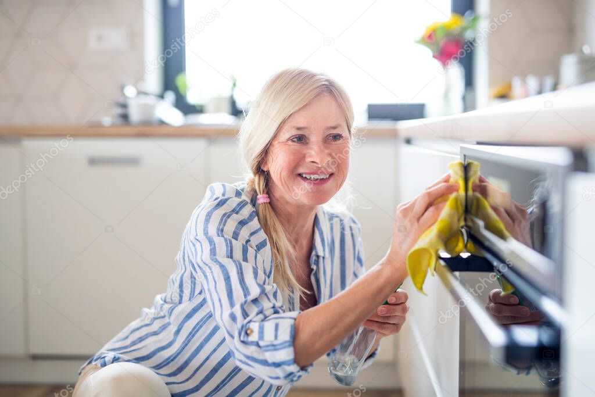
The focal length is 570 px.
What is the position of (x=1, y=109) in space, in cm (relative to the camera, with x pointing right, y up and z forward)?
(-128, 38, 248)

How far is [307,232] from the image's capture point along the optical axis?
4.18 ft

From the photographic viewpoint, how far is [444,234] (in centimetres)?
65

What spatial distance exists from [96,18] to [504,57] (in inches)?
67.0

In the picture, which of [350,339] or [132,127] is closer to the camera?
[350,339]

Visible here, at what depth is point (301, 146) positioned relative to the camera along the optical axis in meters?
1.08

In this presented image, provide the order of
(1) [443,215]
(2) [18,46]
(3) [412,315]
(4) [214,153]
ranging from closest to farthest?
(1) [443,215], (3) [412,315], (4) [214,153], (2) [18,46]

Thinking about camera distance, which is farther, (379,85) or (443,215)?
(379,85)

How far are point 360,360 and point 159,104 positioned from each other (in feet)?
4.38

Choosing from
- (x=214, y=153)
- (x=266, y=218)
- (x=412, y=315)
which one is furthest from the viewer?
(x=214, y=153)

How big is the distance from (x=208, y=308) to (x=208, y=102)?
1432mm

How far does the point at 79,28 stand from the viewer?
2443 mm

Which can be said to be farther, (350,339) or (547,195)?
(350,339)

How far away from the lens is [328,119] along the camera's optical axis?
3.54 ft

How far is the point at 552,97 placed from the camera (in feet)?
1.52

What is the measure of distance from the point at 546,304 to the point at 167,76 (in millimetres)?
2418

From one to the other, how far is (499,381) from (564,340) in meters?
0.25

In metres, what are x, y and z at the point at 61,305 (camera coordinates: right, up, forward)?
(-0.82, -0.37, 1.98)

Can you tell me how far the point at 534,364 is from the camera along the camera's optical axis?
18.6 inches

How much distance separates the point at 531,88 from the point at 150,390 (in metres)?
1.71

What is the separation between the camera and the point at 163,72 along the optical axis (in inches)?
104

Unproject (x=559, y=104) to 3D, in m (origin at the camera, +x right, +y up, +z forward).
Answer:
(0.19, 0.07, 0.42)

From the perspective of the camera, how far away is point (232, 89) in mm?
2352
